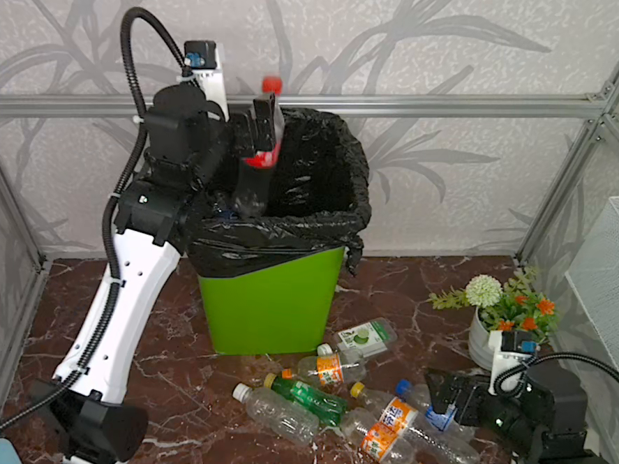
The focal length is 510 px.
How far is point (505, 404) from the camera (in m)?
0.687
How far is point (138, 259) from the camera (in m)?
0.545
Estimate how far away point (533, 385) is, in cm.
60.9
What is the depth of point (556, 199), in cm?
113.1
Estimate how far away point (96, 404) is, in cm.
50.8
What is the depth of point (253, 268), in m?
0.833
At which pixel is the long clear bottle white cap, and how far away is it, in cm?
(268, 406), 91.9 cm
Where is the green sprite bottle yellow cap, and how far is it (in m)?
(329, 407), 0.915 m
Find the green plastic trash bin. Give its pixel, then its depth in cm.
(285, 315), 99.7 cm
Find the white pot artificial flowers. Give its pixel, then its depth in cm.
(514, 306), 95.7 cm
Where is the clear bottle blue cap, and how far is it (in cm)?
(421, 424), 91.8 cm
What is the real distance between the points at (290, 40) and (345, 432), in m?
0.706
